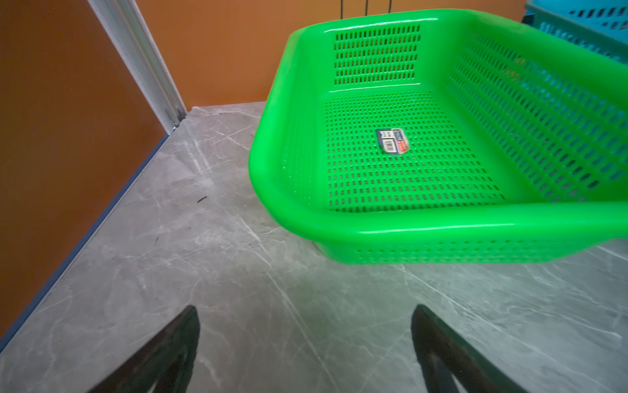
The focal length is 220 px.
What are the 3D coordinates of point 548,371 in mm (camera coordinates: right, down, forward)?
(144, 99, 131)

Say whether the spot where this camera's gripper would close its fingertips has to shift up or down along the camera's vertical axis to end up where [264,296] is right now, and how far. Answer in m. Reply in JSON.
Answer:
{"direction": "down", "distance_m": 0.028}

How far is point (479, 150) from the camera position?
259mm

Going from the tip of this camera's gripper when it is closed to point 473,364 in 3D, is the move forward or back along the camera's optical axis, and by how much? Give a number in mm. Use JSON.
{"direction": "back", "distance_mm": 29}

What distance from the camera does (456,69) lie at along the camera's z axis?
0.319m

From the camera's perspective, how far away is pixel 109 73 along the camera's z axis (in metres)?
0.332

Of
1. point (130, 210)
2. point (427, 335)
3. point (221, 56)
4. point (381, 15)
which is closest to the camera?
point (427, 335)

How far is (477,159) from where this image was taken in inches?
9.92

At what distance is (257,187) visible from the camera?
11.9 centimetres

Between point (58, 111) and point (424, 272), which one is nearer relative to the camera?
point (424, 272)

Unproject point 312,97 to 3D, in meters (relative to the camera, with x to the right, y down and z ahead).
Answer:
(0.008, -0.142, 0.347)

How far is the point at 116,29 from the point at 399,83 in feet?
1.499

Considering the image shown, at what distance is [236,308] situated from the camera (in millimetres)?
174

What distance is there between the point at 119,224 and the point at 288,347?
22.9 cm

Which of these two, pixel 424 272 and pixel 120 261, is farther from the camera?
pixel 120 261

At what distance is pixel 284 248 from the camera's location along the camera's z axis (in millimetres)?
204

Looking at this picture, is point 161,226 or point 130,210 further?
point 130,210

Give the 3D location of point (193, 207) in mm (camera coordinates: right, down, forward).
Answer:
(-130, 15, 251)

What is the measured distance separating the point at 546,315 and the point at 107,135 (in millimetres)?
512

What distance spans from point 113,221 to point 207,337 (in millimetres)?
184

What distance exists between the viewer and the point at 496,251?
15.1 cm

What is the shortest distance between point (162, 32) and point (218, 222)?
351 millimetres

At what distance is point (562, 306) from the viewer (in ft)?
0.496

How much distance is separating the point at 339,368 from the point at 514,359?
108 millimetres

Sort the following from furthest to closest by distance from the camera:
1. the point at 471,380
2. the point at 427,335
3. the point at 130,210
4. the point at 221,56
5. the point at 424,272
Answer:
1. the point at 221,56
2. the point at 130,210
3. the point at 424,272
4. the point at 427,335
5. the point at 471,380

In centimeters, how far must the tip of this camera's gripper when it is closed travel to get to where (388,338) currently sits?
8.8

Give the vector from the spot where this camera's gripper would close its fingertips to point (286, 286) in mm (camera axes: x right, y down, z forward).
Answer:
(-17, 21, 85)
